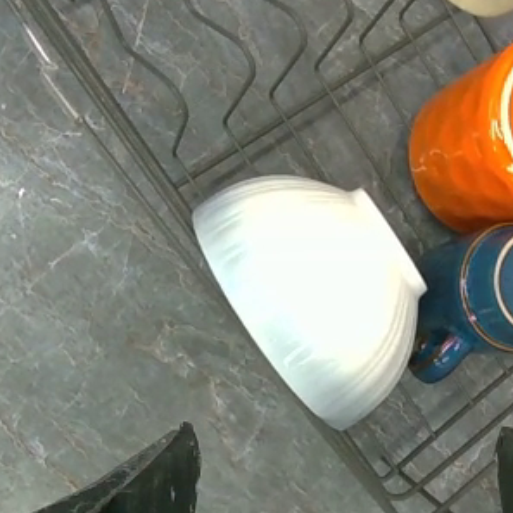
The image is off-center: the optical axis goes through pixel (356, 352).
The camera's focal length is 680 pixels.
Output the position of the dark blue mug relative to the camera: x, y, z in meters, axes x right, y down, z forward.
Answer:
(0.067, -0.032, 0.308)
